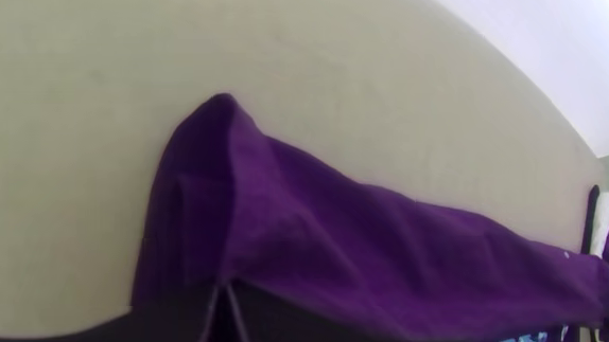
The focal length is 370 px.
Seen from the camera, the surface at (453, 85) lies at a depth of 315 millimetres.
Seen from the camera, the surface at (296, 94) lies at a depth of 216 millimetres.
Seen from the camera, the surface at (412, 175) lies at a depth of 255 millimetres.
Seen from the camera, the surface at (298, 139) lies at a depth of 209 millimetres.
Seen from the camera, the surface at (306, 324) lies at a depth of 63 millimetres.
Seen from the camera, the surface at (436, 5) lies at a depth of 341 millimetres.
